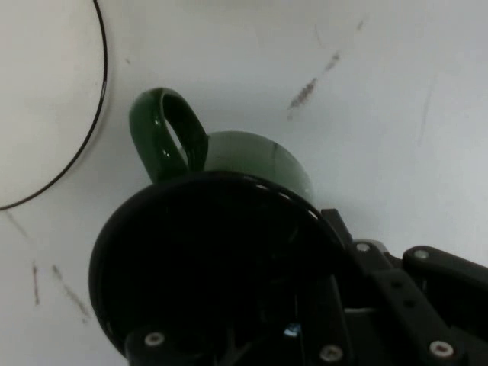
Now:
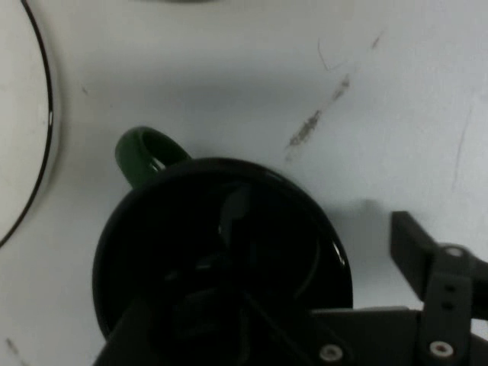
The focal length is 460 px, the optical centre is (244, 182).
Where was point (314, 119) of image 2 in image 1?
[311, 85]
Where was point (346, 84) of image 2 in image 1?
[337, 57]
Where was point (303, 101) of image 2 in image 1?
[302, 71]
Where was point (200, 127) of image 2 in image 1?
[220, 92]
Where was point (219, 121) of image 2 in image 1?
[236, 87]
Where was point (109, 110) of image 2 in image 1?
[148, 78]
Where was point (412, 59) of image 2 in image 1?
[389, 39]
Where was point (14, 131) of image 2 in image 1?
[72, 93]
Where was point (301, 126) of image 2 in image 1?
[300, 91]
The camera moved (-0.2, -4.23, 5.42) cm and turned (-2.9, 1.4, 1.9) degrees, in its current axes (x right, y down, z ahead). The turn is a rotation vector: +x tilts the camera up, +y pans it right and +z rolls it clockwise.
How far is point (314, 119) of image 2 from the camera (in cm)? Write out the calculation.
In image 1: (311, 85)
Lens distortion: small
Corrected for the turn = (311, 85) rotated by (2.9, -1.4, -1.9) degrees = (297, 59)
Disparity in y = 59 − 119 = -60 px
Pixels from centre = 59 − 182 = -123 px
Depth = (focal length × move down − pixels from centre × move ahead) ÷ disparity = (460 × (-4.23) − (-123) × 5.42) ÷ (-60) = (-1945.8 − (-666.66)) ÷ (-60) = -1279.14 ÷ (-60) = 21.3 cm
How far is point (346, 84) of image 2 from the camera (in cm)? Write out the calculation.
In image 1: (337, 57)
Lens distortion: small
Corrected for the turn = (337, 57) rotated by (2.9, -1.4, -1.9) degrees = (322, 29)
Disparity in y = 29 − 84 = -55 px
Pixels from centre = 29 − 182 = -153 px
Depth = (focal length × move down − pixels from centre × move ahead) ÷ disparity = (460 × (-4.23) − (-153) × 5.42) ÷ (-55) = (-1945.8 − (-829.26)) ÷ (-55) = -1116.54 ÷ (-55) = 20.3 cm
